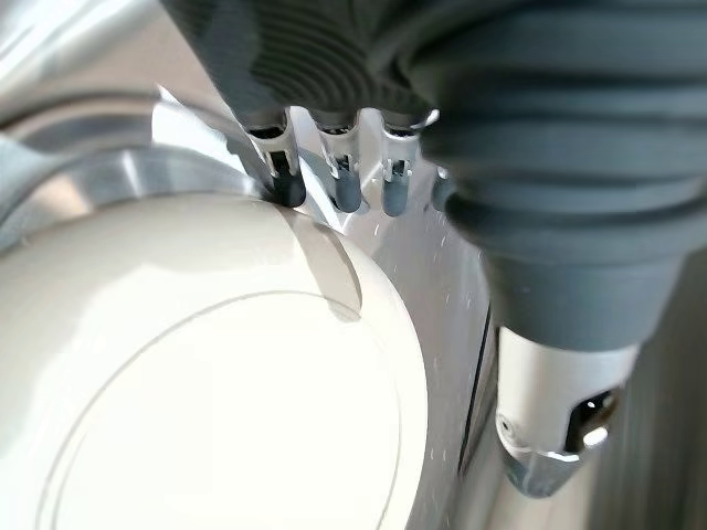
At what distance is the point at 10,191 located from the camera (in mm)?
119

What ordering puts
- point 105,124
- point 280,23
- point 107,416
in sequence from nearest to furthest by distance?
point 280,23 → point 107,416 → point 105,124

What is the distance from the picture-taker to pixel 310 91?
0.08 metres

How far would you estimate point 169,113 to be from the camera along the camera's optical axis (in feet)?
0.48

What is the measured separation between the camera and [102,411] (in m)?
0.10

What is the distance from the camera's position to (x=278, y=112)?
108mm

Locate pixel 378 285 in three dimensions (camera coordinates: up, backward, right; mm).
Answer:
(0, -163, 8)

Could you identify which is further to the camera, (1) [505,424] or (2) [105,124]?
(2) [105,124]

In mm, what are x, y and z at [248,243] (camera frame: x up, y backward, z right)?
(14, -120, -40)

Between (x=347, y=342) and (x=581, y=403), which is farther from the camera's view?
(x=347, y=342)

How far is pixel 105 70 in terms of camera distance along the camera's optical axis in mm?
131

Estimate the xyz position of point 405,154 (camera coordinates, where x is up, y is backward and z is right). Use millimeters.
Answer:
(55, -144, 18)

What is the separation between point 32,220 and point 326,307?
10.9 centimetres

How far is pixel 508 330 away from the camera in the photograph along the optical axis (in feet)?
0.23

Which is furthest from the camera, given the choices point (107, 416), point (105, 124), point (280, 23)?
point (105, 124)

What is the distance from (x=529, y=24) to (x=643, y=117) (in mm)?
19

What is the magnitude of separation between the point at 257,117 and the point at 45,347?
0.09 m

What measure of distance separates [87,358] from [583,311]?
0.388ft

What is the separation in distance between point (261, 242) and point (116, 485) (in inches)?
3.33

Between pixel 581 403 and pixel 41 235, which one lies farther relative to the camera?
pixel 41 235

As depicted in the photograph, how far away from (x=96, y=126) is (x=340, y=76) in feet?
0.38

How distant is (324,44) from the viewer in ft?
0.21

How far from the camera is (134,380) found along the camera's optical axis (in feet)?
0.33
